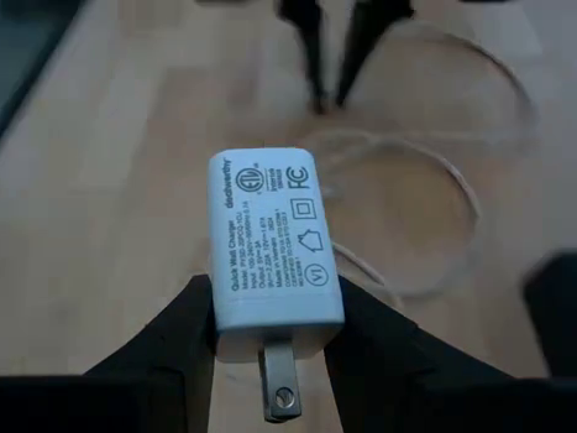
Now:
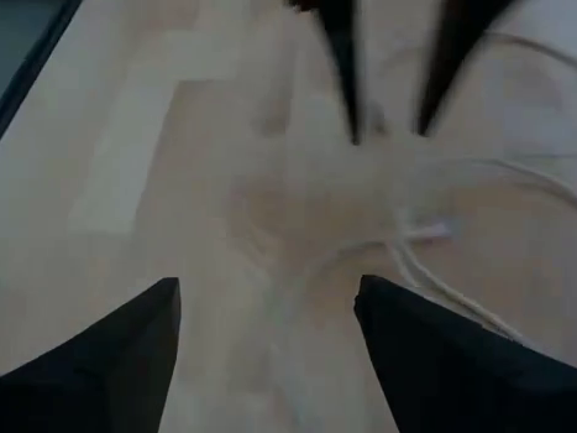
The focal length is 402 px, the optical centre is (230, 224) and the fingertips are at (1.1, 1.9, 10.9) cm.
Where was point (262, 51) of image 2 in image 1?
[236, 43]
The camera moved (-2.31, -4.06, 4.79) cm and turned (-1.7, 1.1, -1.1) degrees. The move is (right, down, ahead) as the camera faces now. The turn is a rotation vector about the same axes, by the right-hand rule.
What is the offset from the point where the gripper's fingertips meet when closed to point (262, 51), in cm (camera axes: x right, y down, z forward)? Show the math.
In image 1: (236, 43)
Lens distortion: small
With the camera's turn undone = (236, 43) rotated by (1.7, -1.1, 1.1) degrees = (232, 29)
Parallax in x = 232 - 262 = -30 px
Pixels from centre = 232 - 230 = 2 px
Depth = (focal length × move right - pixels from centre × move ahead) / parallax = (402 × (-2.31) - 2 × 4.79) / (-30) = (-928.62 - 9.58) / (-30) = -938.2 / (-30) = 31.3 cm
Right of the camera = (x - centre x) × depth / focal length = (262 - 230) × 31.3 / 402 = 2.5 cm
Down from the camera = (y - centre y) × depth / focal length = (51 - 224) × 31.3 / 402 = -13.5 cm
Offset = (right, down, depth) - fingertips = (2.5, -13.5, 31.3) - (1.1, 1.9, 10.9) = (1.4, -15.4, 20.4) cm
Between the fingers? no
